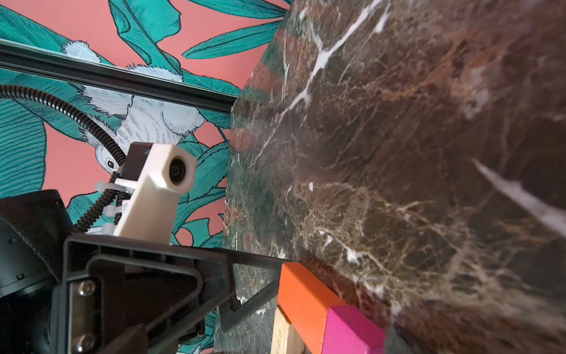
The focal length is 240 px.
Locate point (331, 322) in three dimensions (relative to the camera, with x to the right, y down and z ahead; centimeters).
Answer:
(2.3, 6.7, 11.7)

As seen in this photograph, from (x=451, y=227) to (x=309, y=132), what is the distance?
0.395 ft

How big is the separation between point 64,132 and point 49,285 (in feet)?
1.353

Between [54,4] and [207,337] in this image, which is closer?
[54,4]

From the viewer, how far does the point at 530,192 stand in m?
0.072

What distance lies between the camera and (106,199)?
0.611 feet

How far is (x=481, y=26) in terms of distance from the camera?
0.298ft

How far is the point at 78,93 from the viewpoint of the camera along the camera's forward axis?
46.2cm

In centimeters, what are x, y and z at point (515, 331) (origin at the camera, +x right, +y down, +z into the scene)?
(6.4, 4.0, 7.0)

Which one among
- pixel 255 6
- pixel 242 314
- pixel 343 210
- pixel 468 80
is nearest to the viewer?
pixel 468 80

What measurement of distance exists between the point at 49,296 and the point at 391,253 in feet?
0.767

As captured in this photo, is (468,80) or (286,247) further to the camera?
(286,247)

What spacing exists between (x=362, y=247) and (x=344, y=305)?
29 millimetres

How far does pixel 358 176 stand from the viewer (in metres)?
0.136

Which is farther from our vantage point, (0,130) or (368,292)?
(0,130)

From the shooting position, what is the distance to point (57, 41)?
394 mm

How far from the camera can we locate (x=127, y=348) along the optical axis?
74 mm

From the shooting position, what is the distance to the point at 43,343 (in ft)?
0.491

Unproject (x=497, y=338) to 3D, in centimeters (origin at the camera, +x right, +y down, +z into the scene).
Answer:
(6.2, 4.4, 7.3)

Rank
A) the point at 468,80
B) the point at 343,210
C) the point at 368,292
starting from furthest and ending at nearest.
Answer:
the point at 343,210
the point at 368,292
the point at 468,80

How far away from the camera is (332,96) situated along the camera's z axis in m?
0.169

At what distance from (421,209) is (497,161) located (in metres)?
0.028

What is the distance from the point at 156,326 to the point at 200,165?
0.472 m
